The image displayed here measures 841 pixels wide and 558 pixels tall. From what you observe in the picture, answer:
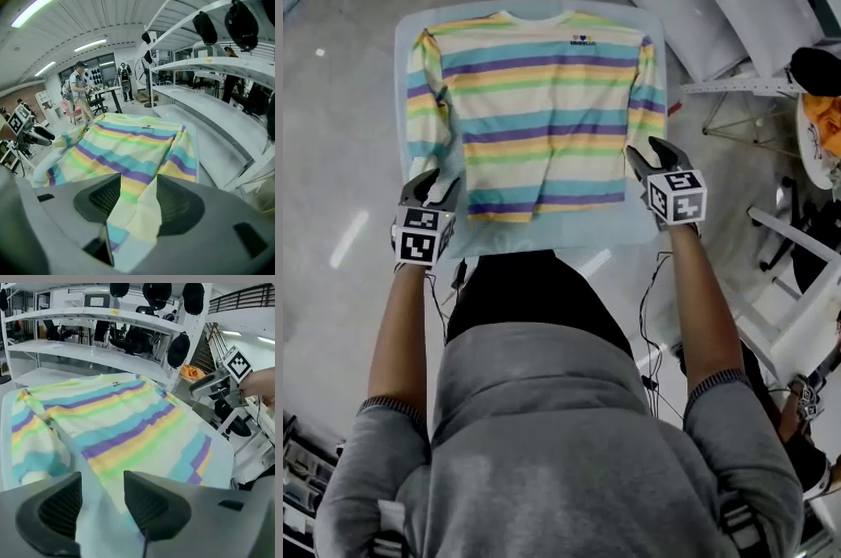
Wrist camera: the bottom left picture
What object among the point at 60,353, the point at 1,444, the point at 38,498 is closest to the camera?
the point at 38,498

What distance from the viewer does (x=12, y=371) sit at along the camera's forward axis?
88.6cm

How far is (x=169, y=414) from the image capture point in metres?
0.409

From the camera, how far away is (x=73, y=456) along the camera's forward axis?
180 mm

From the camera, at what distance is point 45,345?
2.837 feet

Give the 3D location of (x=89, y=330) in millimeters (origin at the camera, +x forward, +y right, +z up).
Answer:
(1742, -812, 1797)

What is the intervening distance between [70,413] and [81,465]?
0.472 feet

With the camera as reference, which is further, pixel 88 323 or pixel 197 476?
pixel 88 323

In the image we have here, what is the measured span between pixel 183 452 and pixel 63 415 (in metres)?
0.315

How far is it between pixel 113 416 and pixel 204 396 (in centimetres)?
27.6

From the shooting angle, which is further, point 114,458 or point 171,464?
point 171,464

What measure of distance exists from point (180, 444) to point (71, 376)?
1694 millimetres

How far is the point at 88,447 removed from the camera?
0.678 ft

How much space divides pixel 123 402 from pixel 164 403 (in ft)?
0.530

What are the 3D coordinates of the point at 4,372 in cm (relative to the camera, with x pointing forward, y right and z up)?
(120.1, -267.1, 104.6)

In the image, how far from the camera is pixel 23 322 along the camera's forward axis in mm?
2337

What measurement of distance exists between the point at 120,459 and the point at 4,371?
308.1cm

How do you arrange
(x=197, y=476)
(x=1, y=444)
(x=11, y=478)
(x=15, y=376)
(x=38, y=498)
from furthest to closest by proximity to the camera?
(x=15, y=376), (x=197, y=476), (x=1, y=444), (x=11, y=478), (x=38, y=498)

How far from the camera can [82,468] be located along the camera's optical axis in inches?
6.85

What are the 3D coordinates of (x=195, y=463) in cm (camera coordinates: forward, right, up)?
(28.5, 15.1, -10.7)

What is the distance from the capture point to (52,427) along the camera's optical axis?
202 mm

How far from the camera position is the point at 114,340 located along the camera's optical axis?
1.564 m

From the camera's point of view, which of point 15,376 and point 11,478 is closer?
point 11,478
